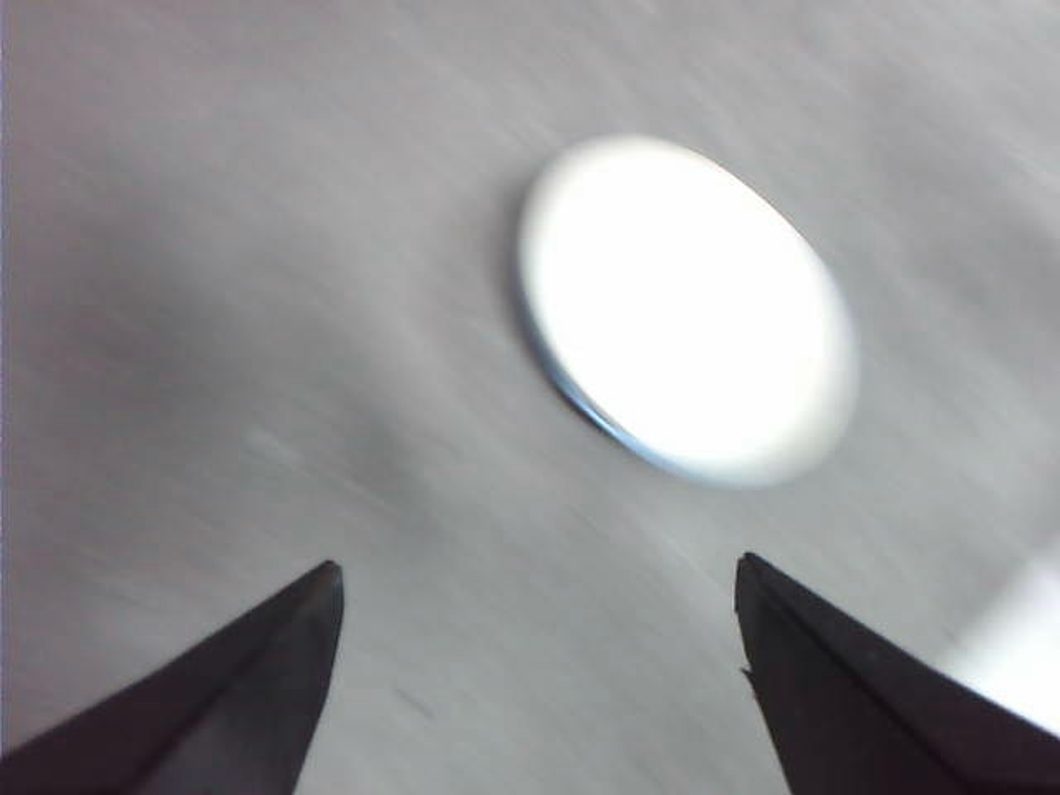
Query: What is the distance between the camera and the white plate? I need it in millimeters.
Result: Along the camera's viewing axis, the white plate is 460 mm out.
Query: Width of the white plate please. I need it in millimeters.
Result: In reality, the white plate is 243 mm wide.
